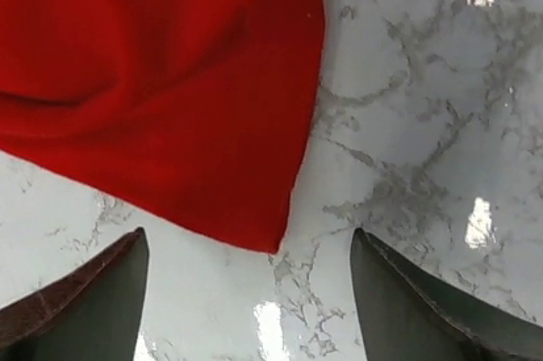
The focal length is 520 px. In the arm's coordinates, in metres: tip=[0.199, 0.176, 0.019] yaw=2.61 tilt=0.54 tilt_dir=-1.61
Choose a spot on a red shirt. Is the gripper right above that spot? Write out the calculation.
Red shirt: pixel (113, 17)
Spot straight below the gripper: (254, 237)
Error right in the image ≈ -0.038 m
Error up in the image ≈ 0.063 m
Image right, in the arm's axes = (cos(yaw), sin(yaw)) = (cos(2.61), sin(2.61)) = (-0.862, 0.507)
Image up, in the arm's axes = (-sin(yaw), cos(yaw)) = (-0.507, -0.862)
Move = error right · image right + error up · image up = -0.038 · (-0.862, 0.507) + 0.063 · (-0.507, -0.862) = (0.001, -0.074) m
Goal = tip + move = (0.199, 0.176) + (0.001, -0.074) = (0.200, 0.102) m
Distance to move = √(0.001² + (-0.074)²) = 0.074 m
Lined up (within 0.02 m)? 0.074 ≥ 0.02, so no
